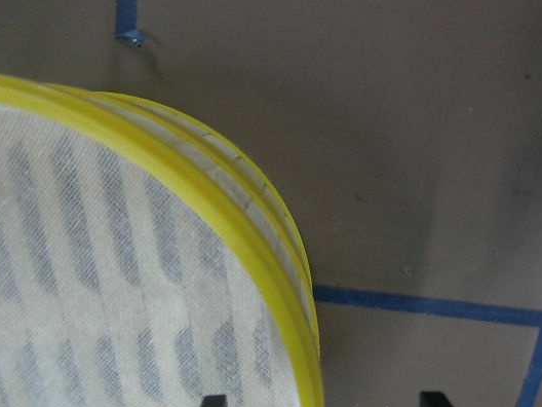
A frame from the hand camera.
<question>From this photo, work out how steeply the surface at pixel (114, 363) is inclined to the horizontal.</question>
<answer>0 deg.</answer>
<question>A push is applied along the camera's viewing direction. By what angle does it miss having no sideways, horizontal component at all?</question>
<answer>10 deg.</answer>
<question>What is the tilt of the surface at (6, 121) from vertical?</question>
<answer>67 deg.</answer>
